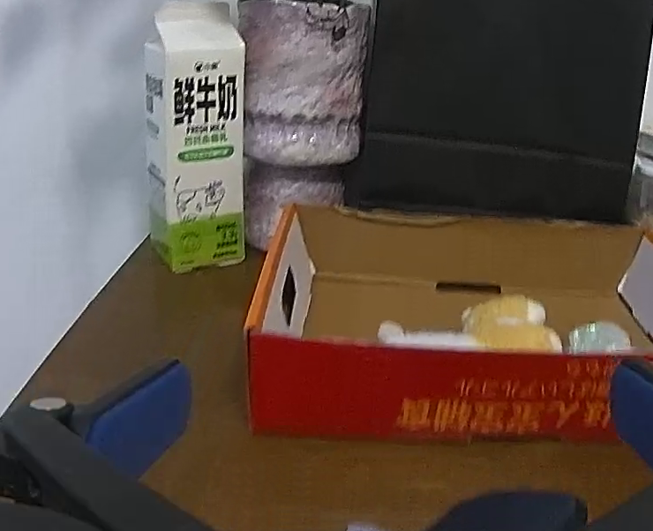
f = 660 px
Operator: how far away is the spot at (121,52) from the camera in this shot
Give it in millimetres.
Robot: 689 millimetres.
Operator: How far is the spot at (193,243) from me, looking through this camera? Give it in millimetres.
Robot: 586 millimetres, roughly.
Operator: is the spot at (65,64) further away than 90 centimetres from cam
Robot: No.
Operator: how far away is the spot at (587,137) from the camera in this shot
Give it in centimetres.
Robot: That's 56.3 centimetres.
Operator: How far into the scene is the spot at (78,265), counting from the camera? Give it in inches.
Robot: The depth is 31.5 inches.
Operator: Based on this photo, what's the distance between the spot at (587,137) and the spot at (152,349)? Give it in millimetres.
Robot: approx 417 millimetres
